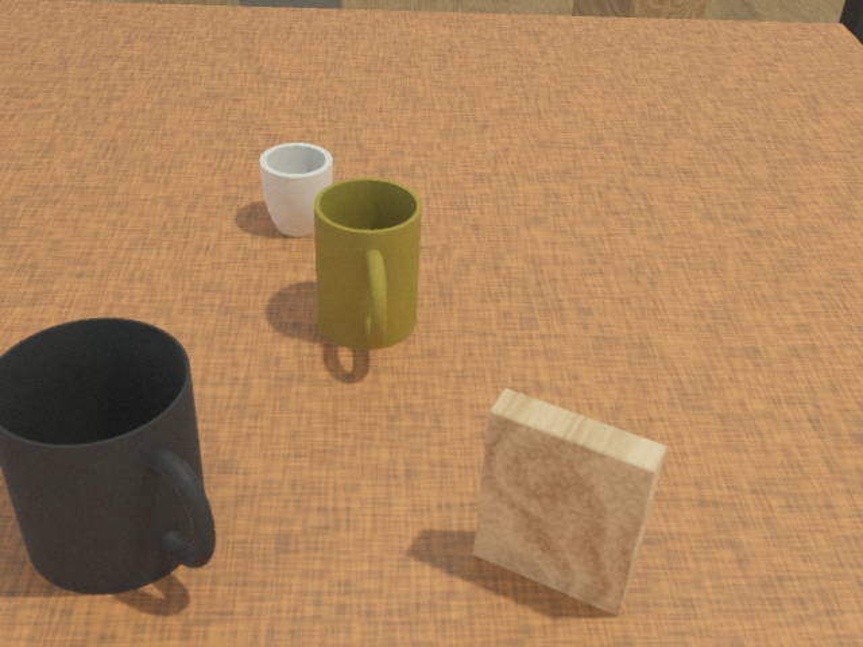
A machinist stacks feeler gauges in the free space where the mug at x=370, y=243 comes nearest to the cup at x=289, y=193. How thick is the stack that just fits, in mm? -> 69
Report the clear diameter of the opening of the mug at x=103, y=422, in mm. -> 88
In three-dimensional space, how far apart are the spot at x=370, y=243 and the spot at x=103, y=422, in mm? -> 180
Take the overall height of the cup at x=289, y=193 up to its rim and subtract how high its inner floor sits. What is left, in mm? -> 51
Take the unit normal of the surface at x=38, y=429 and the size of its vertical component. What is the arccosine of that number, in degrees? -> 90
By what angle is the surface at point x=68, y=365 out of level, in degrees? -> 90
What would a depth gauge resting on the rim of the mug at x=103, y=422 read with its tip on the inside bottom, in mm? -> 90
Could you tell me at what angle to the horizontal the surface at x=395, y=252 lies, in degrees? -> 90
